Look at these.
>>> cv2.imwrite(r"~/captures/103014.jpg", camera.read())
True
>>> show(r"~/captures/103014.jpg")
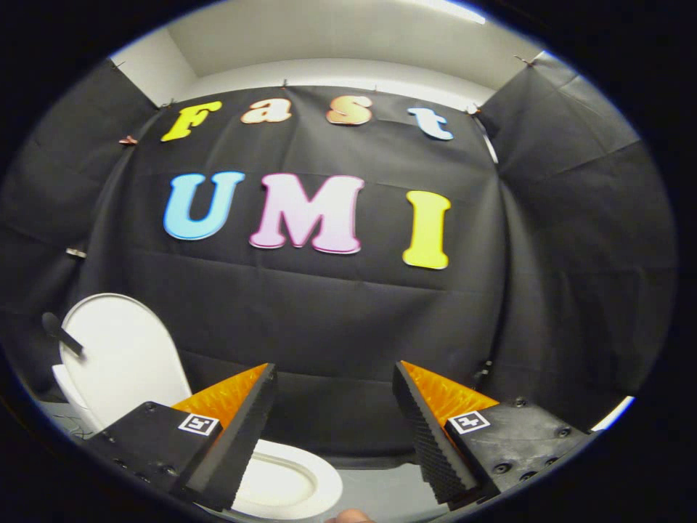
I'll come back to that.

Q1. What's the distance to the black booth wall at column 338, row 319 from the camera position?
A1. 725mm

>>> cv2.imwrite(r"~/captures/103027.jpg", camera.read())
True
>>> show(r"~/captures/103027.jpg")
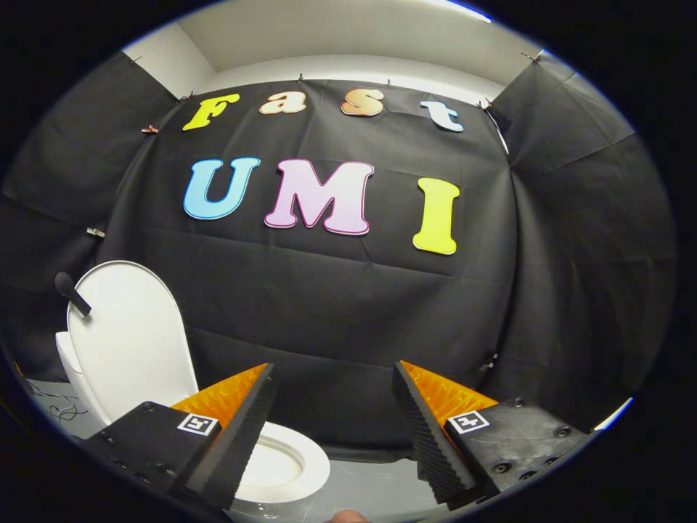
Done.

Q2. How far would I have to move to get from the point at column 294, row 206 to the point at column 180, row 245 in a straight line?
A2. 505mm

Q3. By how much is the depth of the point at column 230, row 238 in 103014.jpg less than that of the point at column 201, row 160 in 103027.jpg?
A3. 125mm

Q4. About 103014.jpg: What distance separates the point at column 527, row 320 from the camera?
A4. 709mm

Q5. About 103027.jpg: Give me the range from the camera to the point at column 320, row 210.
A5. 818mm

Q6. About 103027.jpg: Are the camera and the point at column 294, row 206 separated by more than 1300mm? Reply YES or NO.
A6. NO

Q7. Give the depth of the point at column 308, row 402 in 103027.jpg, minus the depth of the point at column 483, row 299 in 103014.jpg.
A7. -115mm

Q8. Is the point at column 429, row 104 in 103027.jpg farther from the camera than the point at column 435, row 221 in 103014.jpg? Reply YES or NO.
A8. YES

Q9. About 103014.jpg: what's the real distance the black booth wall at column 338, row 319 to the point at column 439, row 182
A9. 729mm

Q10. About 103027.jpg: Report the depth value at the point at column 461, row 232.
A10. 821mm

